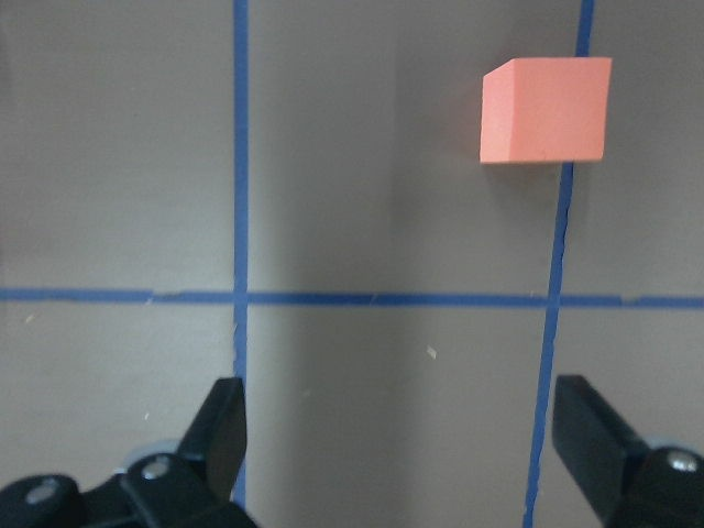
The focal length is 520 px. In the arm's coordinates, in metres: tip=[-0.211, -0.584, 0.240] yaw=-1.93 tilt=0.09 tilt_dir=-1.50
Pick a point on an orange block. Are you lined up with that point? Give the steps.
Orange block: pixel (546, 109)
Spot straight below the gripper: (358, 262)
Gap right in the picture ≈ 0.114 m
Gap up in the picture ≈ 0.103 m
Picture right, in the arm's axes = (cos(yaw), sin(yaw)) = (cos(-1.93), sin(-1.93)) = (-0.352, -0.936)
Picture up, in the arm's axes = (-sin(yaw), cos(yaw)) = (0.936, -0.352)
Move = gap right × picture right + gap up × picture up = 0.114 × (-0.352, -0.936) + 0.103 × (0.936, -0.352) = (0.056, -0.143) m
Target = tip + move = (-0.211, -0.584) + (0.056, -0.143) = (-0.155, -0.727) m
Distance to move = √(0.056² + (-0.143)²) = 0.154 m
Lined up (within 0.02 m)? 0.154 ≥ 0.02, so no
